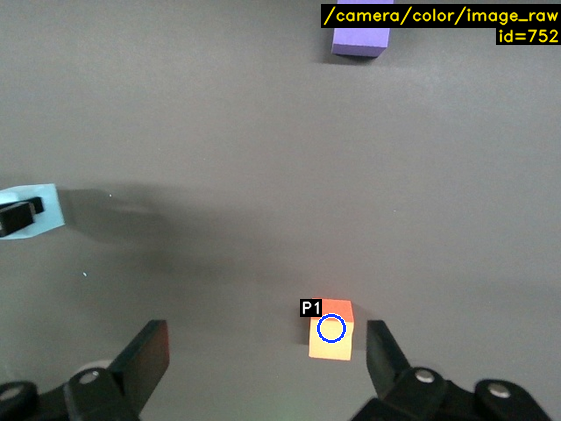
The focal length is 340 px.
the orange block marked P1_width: 2.3 inches.
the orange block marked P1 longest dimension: 3.3 inches.
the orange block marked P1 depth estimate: 18.2 inches.
